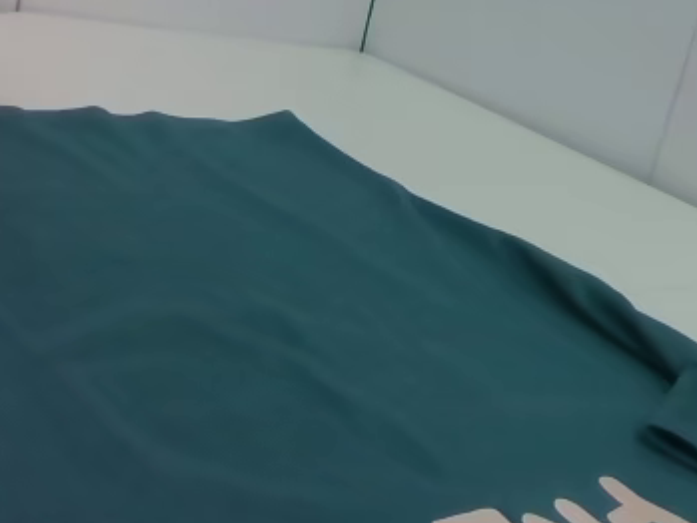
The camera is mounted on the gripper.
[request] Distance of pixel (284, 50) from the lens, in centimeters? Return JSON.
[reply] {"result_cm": 120.1}
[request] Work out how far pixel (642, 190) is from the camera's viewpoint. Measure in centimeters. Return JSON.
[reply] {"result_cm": 102.0}
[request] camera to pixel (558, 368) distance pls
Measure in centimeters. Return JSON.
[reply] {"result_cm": 58.7}
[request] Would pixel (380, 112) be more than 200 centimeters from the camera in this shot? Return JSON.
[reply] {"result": false}
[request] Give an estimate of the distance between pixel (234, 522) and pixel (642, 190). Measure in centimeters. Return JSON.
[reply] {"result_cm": 69.7}
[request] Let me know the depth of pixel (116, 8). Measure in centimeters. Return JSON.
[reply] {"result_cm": 111.0}
